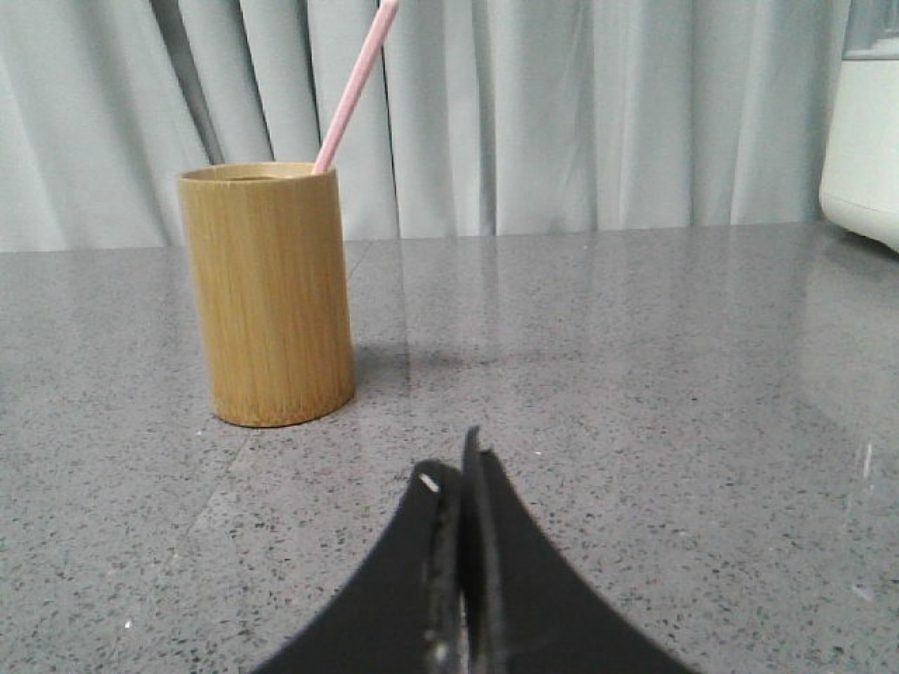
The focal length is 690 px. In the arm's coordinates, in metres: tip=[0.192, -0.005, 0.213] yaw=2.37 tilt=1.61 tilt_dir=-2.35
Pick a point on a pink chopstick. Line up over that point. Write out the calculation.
Pink chopstick: at (353, 87)
Going straight down, the gripper lands: below the picture
Error right in the picture ≈ -0.043 m
Error up in the picture ≈ 0.262 m
Picture right, in the arm's axes = (cos(yaw), sin(yaw)) = (cos(2.37), sin(2.37)) = (-0.717, 0.697)
Picture up, in the arm's axes = (-sin(yaw), cos(yaw)) = (-0.697, -0.717)
Move = error right × picture right + error up × picture up = -0.043 × (-0.717, 0.697) + 0.262 × (-0.697, -0.717) = (-0.152, -0.218) m
Target = tip + move = (0.192, -0.005) + (-0.152, -0.218) = (0.040, -0.223) m
Distance to move = √((-0.152)² + (-0.218)²) = 0.266 m
Lined up already (within 0.02 m)? 0.266 ≥ 0.02, so no
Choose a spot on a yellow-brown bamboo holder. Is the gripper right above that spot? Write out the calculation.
Yellow-brown bamboo holder: at (271, 294)
Going straight down, the gripper lands: below the picture
Error right in the picture ≈ -0.093 m
Error up in the picture ≈ 0.230 m
Picture right, in the arm's axes = (cos(yaw), sin(yaw)) = (cos(2.37), sin(2.37)) = (-0.717, 0.697)
Picture up, in the arm's axes = (-sin(yaw), cos(yaw)) = (-0.697, -0.717)
Move = error right × picture right + error up × picture up = -0.093 × (-0.717, 0.697) + 0.230 × (-0.697, -0.717) = (-0.094, -0.230) m
Target = tip + move = (0.192, -0.005) + (-0.094, -0.230) = (0.098, -0.235) m
Distance to move = √((-0.094)² + (-0.230)²) = 0.248 m
Lined up (within 0.02 m)? 0.248 ≥ 0.02, so no
